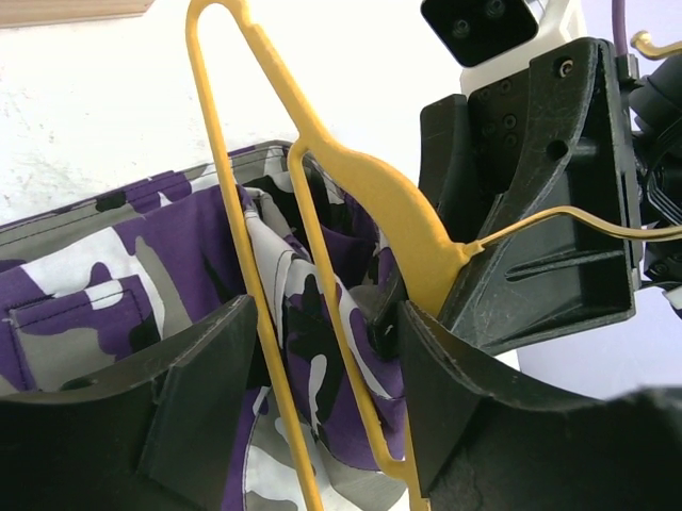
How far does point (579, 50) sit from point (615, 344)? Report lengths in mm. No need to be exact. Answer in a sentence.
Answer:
The real-world distance between point (615, 344) and point (579, 50) is approximately 634 millimetres.
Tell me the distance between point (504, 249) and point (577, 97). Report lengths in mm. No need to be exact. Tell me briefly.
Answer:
Straight-line distance, point (504, 249) to point (577, 97): 62 millimetres.
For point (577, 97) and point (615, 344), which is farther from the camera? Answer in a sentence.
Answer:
Comparing point (577, 97) with point (615, 344), the object at greater depth is point (615, 344).
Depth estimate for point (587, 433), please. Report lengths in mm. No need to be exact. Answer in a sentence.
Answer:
Seen from the camera, point (587, 433) lies at a depth of 40 millimetres.
